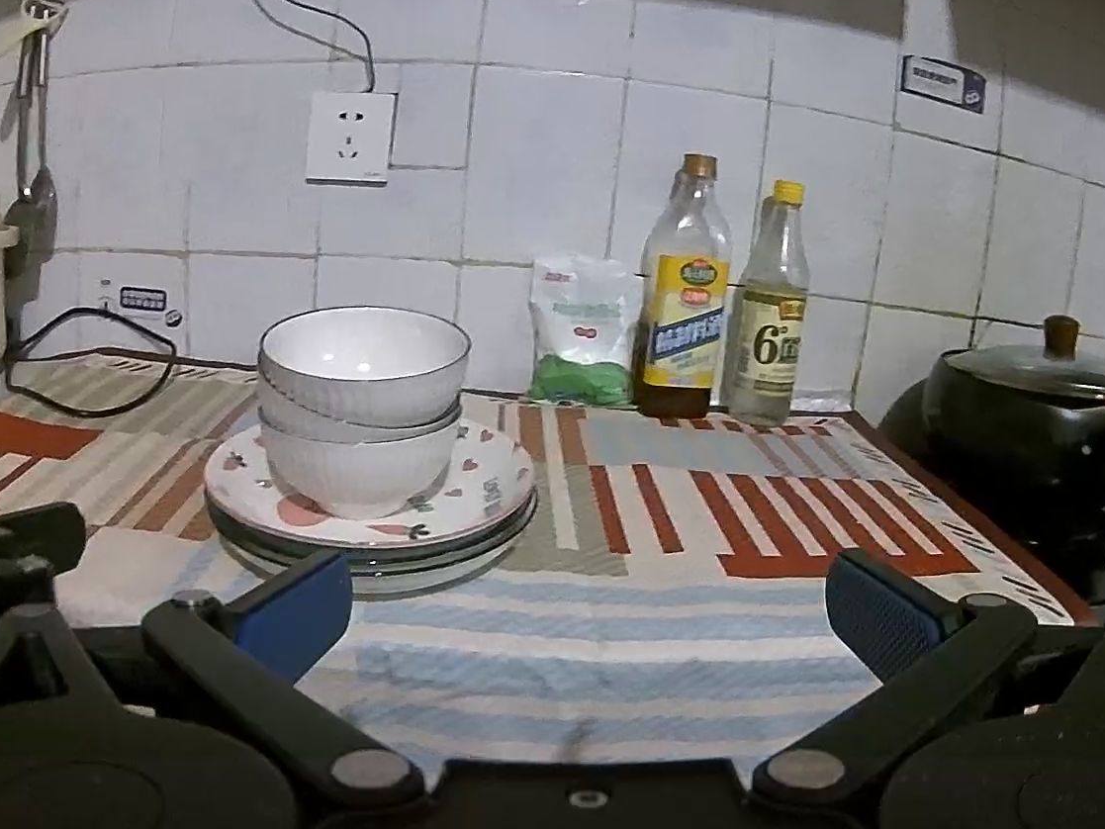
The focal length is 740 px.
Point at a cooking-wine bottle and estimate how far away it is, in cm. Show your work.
Location: (687, 247)
Edges: (645, 282), (726, 290)
Size in the image = sqrt((726 - 645)^2 + (290 - 282)^2) = 81 px
Actual size: about 8.1 cm
Distance from the camera = focal length * actual size / size in the image = 740 * 8.1 / 81 = 74.0 cm
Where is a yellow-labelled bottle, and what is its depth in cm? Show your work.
Location: (770, 306)
Edges: (736, 297), (805, 307)
Size in the image = sqrt((805 - 736)^2 + (307 - 297)^2) = 70 px
Actual size: about 7.1 cm
Distance from the camera = focal length * actual size / size in the image = 740 * 7.1 / 70 = 75.1 cm
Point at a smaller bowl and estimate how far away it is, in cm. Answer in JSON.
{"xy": [357, 480], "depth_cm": 38.6}
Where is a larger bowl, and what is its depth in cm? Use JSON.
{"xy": [319, 345], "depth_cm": 42.9}
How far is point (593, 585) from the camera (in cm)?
41.7
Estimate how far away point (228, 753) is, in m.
0.055
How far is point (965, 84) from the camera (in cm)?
73.2
